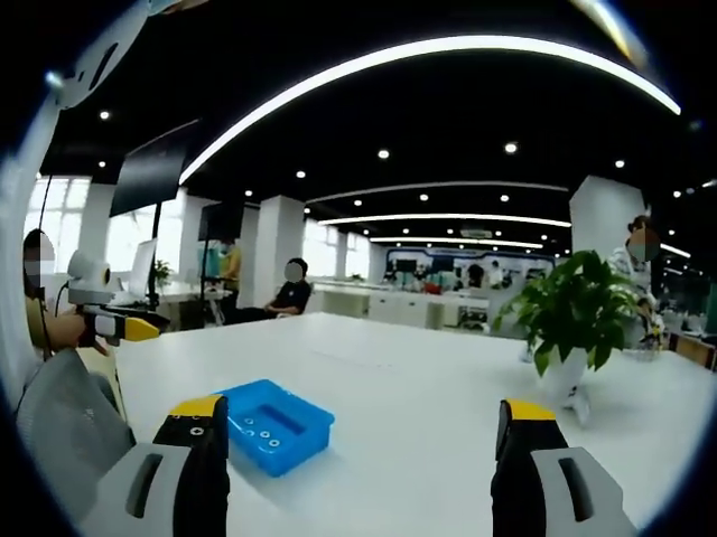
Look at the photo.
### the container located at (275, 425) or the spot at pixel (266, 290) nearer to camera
The container located at (275, 425).

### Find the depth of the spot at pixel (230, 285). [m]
2.385 meters.

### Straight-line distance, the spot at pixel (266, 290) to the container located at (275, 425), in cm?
412.1 centimeters.

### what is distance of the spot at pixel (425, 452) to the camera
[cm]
27.8 centimeters.

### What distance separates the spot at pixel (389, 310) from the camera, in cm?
293.0 centimeters.

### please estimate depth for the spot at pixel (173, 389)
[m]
0.333 meters.

